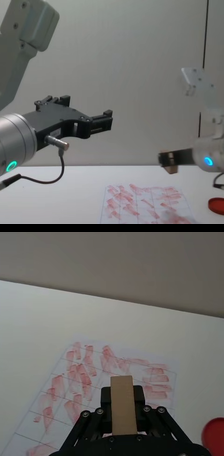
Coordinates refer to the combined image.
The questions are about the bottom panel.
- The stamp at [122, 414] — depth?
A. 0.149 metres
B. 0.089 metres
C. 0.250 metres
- A
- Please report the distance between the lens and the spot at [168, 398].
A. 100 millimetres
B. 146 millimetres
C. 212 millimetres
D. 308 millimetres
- D
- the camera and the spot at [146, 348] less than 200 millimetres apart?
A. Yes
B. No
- B
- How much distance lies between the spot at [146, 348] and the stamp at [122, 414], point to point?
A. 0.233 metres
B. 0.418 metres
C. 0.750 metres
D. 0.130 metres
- A
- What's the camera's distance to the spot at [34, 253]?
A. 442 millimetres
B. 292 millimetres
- A
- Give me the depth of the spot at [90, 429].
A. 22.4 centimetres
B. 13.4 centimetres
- B
